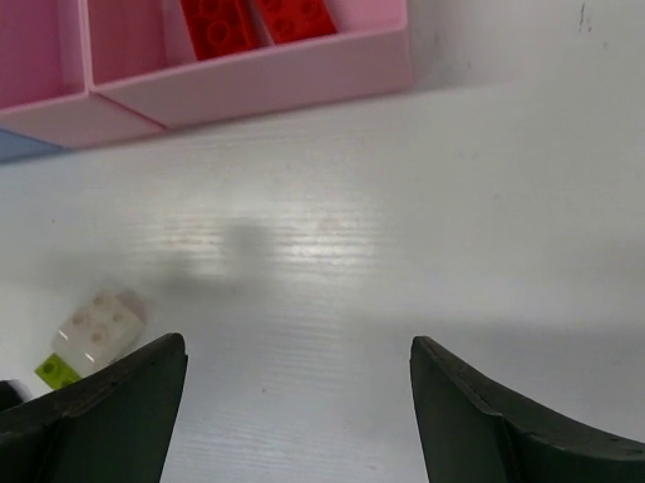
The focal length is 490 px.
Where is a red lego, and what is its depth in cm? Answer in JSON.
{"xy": [221, 26], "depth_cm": 26.4}
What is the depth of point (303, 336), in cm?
28.4
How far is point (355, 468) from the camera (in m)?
0.28
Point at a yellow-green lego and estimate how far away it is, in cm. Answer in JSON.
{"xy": [57, 374], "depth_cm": 29.5}
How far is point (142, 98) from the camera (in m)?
0.24
